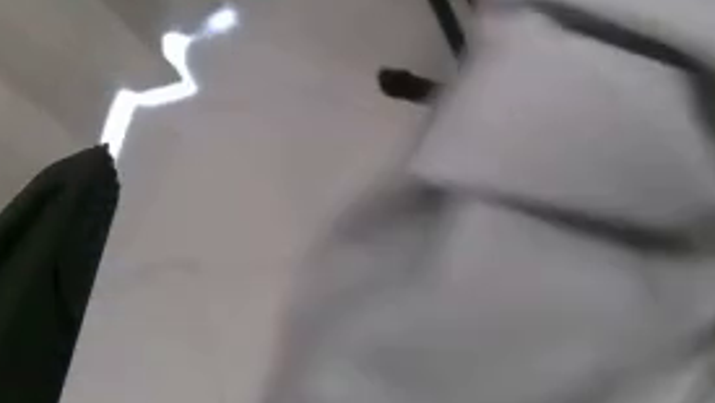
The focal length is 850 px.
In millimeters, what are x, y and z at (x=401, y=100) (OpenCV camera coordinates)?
(76, -167, 1398)

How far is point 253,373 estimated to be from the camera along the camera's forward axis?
1.291m

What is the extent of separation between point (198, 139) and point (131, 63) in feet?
0.621

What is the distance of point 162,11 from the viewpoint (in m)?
1.568

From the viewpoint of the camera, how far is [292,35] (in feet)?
5.131

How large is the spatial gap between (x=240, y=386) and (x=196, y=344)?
112 mm

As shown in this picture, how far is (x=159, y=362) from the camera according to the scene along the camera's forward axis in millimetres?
1355

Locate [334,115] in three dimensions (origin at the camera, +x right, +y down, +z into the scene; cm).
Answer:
(-3.7, -14.6, 145.2)

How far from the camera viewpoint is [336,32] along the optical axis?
1.530 m

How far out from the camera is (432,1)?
1.080m

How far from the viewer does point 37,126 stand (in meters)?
1.460

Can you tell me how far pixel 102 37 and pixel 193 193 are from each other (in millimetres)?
316

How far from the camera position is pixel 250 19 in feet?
5.319

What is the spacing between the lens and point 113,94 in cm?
156.8

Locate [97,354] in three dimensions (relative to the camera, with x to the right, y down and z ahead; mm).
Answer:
(-426, 254, 1397)
